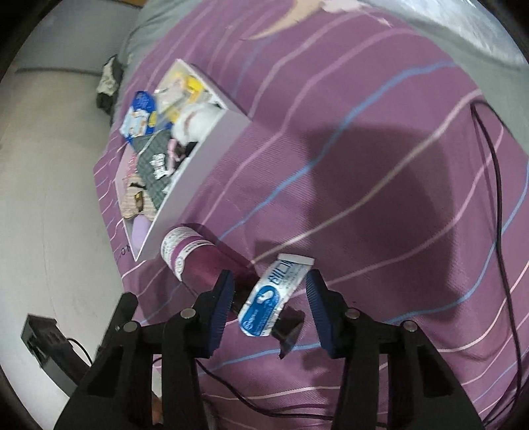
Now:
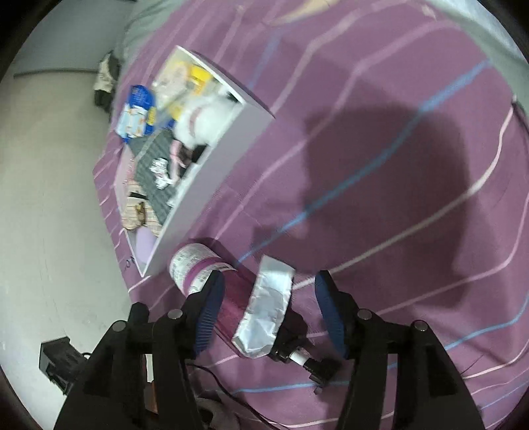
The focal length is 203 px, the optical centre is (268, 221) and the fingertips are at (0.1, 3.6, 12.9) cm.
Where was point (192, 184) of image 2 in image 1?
[182, 174]
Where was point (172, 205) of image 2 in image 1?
[166, 192]
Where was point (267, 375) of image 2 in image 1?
[243, 343]
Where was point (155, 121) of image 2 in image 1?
[155, 123]
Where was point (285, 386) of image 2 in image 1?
[257, 354]
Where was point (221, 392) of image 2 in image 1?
[203, 371]
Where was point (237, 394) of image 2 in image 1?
[218, 370]
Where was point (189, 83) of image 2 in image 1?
[186, 92]
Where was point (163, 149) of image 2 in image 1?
[162, 146]
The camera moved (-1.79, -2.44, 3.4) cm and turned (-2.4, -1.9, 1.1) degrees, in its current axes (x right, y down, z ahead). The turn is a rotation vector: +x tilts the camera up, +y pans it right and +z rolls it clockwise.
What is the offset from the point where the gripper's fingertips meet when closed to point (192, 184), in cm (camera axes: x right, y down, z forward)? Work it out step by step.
In image 1: (182, 174)
Lens distortion: too large to triangulate
Depth: about 15.8 cm
Right of the camera: about -6.3 cm
Down from the camera: about -3.1 cm
Offset = (right, down, depth) - fingertips = (-6.3, -3.1, 15.8) - (0.1, 3.6, 12.9) = (-6.4, -6.7, 2.9) cm
Between the fingers? no
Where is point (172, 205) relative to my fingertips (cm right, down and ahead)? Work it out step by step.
In image 1: (166, 192)
Lens distortion: too large to triangulate
Depth: about 18.1 cm
Right of the camera: about -9.4 cm
Down from the camera: about -1.6 cm
Offset = (right, down, depth) - fingertips = (-9.4, -1.6, 18.1) - (0.1, 3.6, 12.9) = (-9.5, -5.2, 5.2) cm
Between the fingers? no
